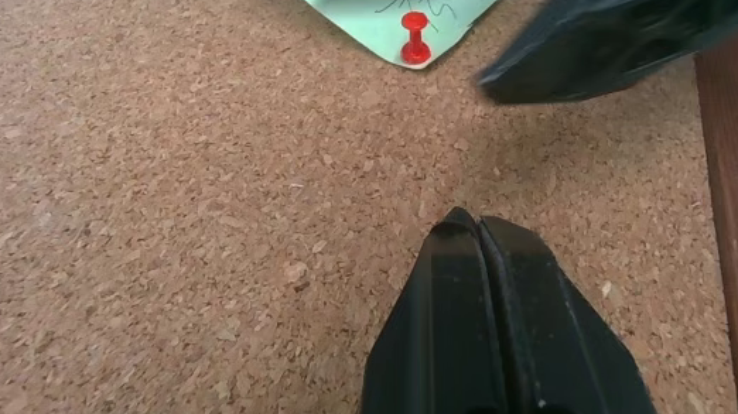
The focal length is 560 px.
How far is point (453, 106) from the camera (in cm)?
14.1
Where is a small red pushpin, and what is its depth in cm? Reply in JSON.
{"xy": [417, 54], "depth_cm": 15.2}
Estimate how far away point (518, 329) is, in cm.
6.5
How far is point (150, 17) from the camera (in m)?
0.171
